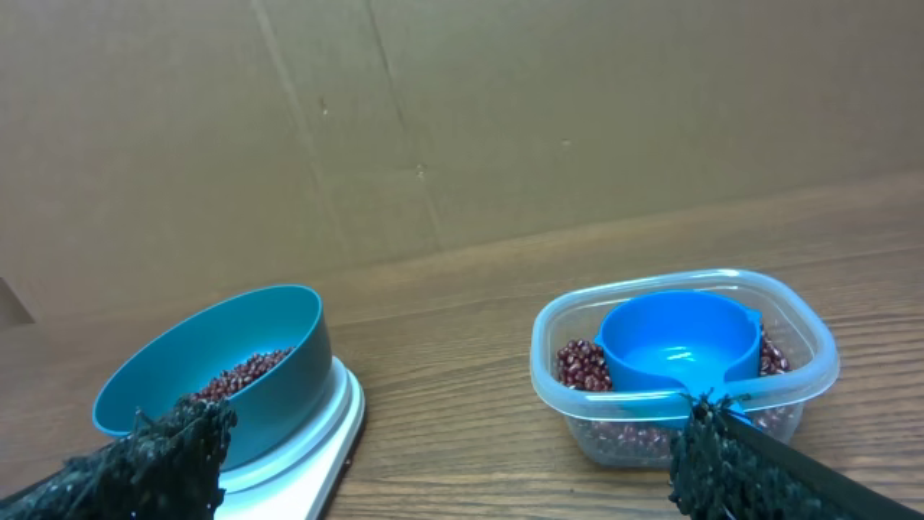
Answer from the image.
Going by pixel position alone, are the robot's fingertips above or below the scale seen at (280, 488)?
above
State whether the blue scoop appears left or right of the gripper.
right
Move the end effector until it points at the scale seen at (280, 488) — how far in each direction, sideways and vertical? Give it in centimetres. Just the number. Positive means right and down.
-12.0, +19.9
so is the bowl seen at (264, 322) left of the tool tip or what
yes
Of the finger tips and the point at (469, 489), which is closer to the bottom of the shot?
the point at (469, 489)
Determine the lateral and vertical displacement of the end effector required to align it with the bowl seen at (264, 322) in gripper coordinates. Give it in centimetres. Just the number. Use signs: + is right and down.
-17.8, +16.0
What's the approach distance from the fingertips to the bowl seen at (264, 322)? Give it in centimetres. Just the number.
29.0
